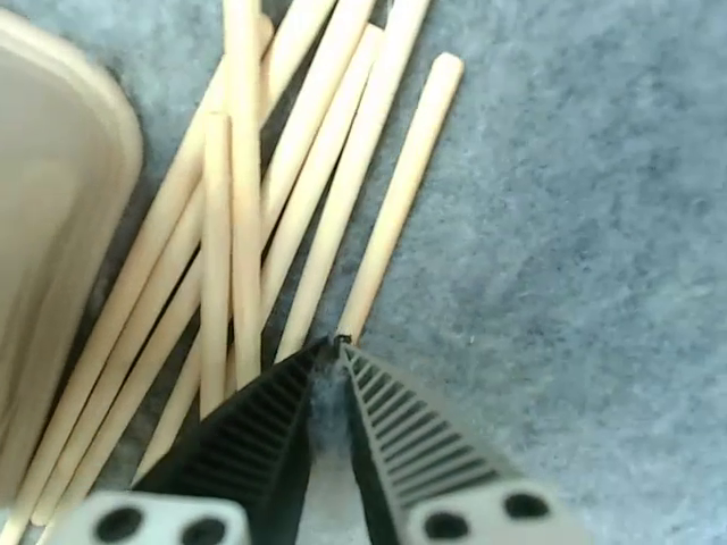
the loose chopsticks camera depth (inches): 4.5
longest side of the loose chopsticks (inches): 2.7
